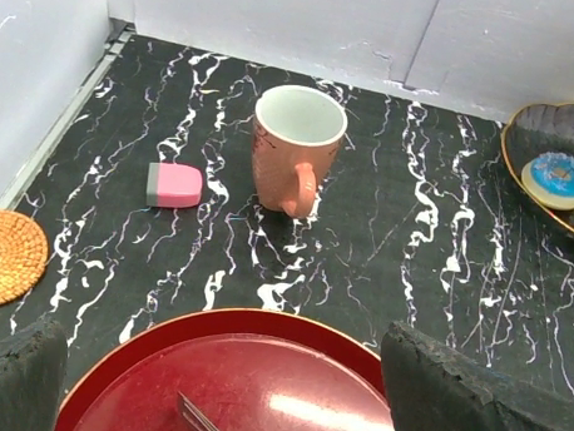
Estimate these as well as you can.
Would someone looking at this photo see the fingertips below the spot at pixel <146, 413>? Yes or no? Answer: no
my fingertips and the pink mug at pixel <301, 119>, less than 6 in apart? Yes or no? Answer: no
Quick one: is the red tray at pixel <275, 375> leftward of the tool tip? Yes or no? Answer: no
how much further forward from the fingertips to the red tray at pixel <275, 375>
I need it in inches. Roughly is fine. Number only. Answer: 5
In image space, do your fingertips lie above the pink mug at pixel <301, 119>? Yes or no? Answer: no
